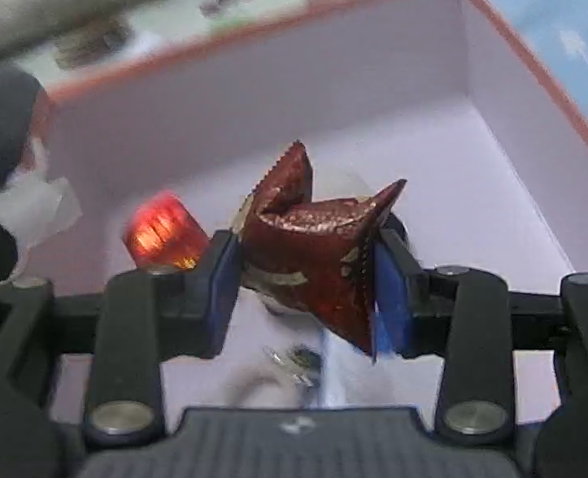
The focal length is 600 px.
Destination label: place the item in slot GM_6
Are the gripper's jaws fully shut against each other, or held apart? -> Held apart, around an item
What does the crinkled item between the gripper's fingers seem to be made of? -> Shiny foil or plastic wrapper
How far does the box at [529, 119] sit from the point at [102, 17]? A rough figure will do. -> 0.51m
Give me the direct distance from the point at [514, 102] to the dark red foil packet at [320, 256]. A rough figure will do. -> 0.26m
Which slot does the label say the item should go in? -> The label says the item should go in slot GM_6.
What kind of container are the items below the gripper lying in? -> An open box with pale sides
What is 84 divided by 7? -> 12
